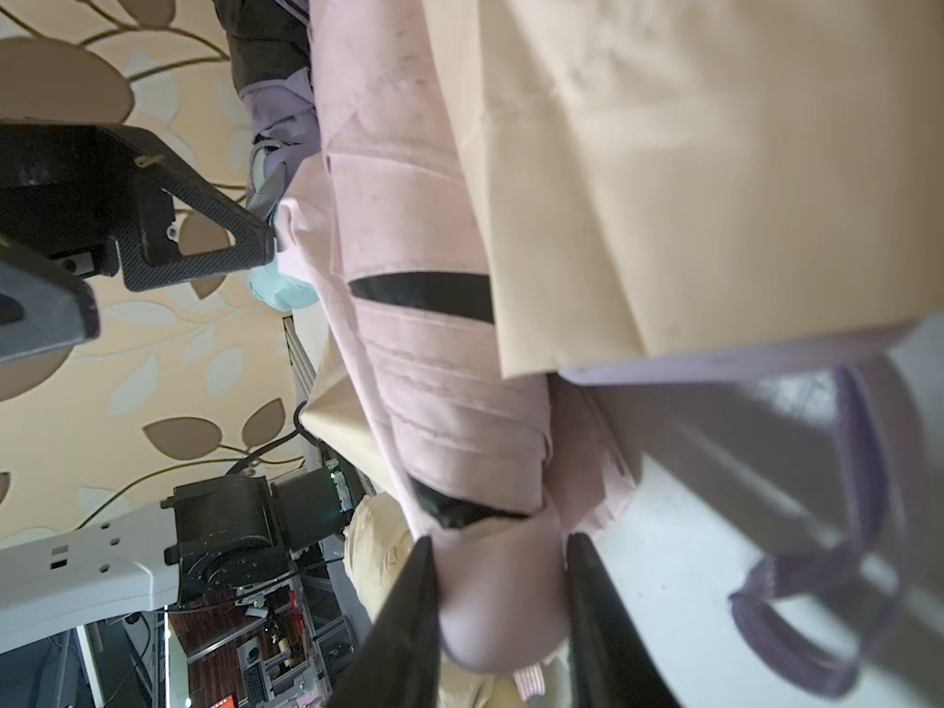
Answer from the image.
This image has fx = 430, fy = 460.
Aiming the end effector at the lilac handle requires, in the camera image, a move up.
The off-center distance of the lilac handle from the gripper centerline is 0.06 m to the right.
